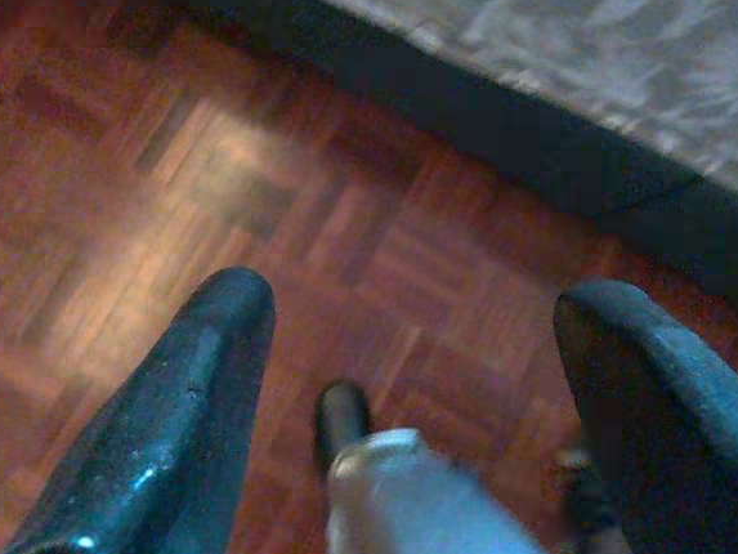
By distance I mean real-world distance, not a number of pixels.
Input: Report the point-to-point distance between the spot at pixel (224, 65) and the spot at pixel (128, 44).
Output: About 12.3 centimeters, straight-line.
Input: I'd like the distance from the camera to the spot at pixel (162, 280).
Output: It's 63.7 centimeters away.
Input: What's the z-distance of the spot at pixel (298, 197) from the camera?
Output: Somewhere near 66.5 centimeters.
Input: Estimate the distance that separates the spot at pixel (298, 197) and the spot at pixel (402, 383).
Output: Around 27.3 centimeters.
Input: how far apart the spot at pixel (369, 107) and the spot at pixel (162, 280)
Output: About 34.4 centimeters, straight-line.
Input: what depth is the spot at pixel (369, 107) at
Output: 68.4 centimeters or so.
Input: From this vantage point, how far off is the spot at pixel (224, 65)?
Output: Depth: 67.2 centimeters.
